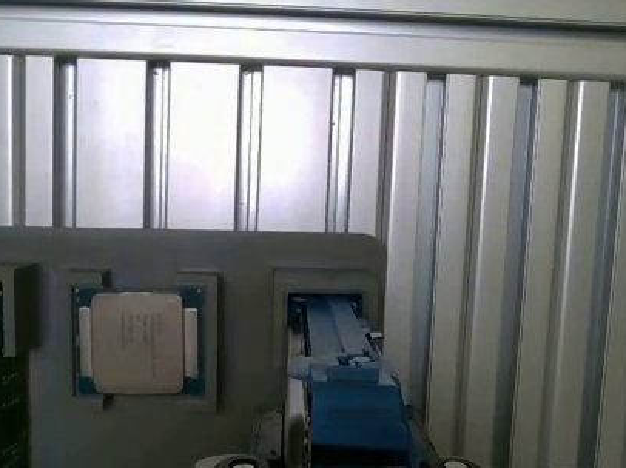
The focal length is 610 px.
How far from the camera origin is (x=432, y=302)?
269mm

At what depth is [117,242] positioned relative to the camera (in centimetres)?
25.3

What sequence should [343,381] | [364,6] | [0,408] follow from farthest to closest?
[364,6]
[0,408]
[343,381]

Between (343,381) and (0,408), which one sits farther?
(0,408)

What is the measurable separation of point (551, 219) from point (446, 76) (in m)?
0.08

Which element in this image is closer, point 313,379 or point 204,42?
point 313,379

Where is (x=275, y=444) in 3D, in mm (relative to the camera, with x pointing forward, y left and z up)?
(136, 9, -47)

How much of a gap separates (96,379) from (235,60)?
0.14 metres

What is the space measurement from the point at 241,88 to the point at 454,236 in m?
0.11

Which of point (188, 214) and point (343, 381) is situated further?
point (188, 214)

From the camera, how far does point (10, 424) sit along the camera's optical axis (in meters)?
0.24

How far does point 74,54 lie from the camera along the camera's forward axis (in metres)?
0.25

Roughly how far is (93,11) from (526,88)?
0.19m

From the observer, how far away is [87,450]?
0.26 metres

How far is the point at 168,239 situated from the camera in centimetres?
25.5

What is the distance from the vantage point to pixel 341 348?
16.0 cm

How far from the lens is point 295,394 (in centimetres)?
14.2

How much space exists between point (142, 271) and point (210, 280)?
2.9 cm

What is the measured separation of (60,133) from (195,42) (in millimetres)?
69

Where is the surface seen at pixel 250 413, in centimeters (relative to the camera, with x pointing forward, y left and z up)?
(26.0, 2.7, -7.8)

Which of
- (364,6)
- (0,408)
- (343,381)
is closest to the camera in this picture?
(343,381)

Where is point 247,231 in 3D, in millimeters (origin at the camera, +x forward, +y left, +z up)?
(257, 28, 1)

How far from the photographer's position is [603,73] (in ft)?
0.88
